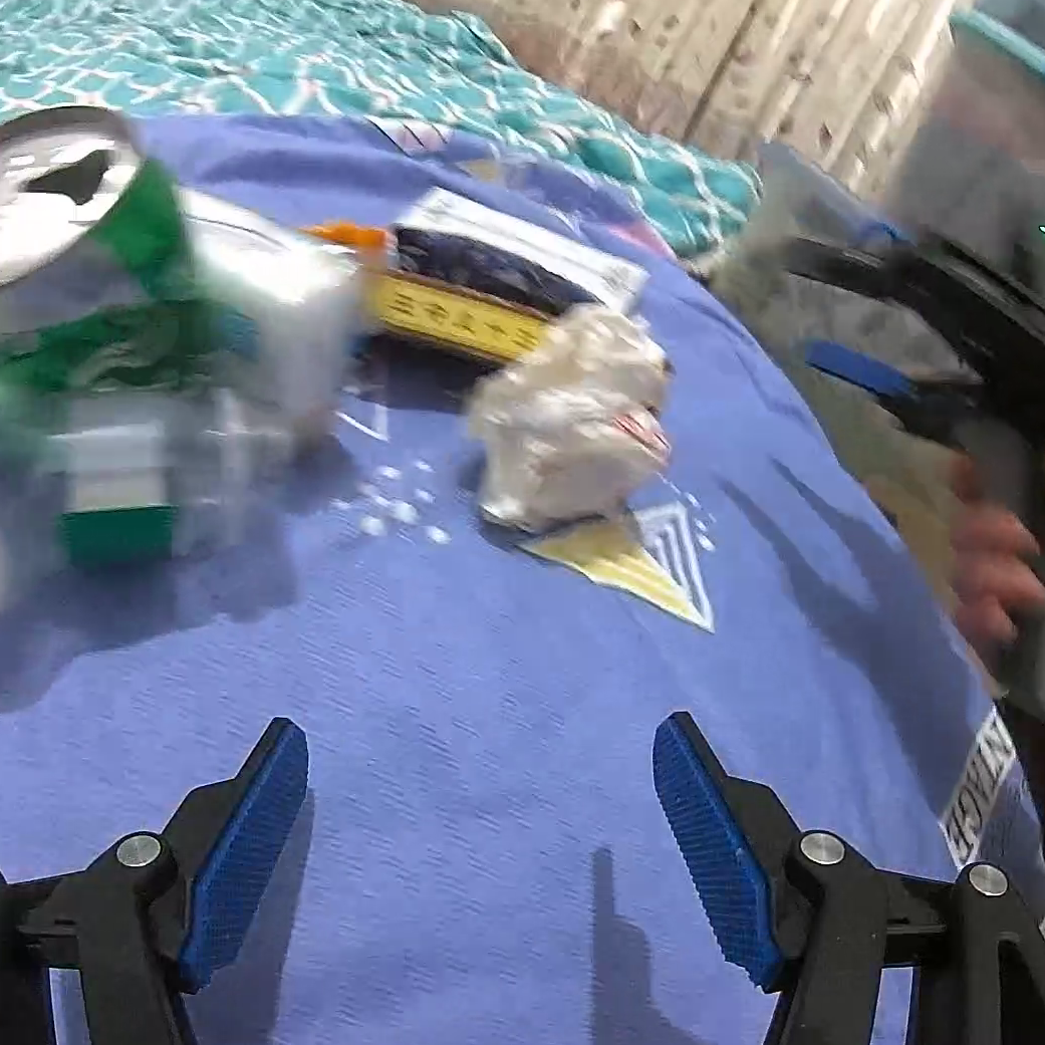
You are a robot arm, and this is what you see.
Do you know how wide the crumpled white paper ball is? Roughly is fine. Approximately 6 cm.
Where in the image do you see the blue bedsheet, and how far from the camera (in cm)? (479, 667), 17 cm
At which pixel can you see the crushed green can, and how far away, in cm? (37, 233), 8 cm
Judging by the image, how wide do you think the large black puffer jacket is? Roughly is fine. Large black puffer jacket not found.
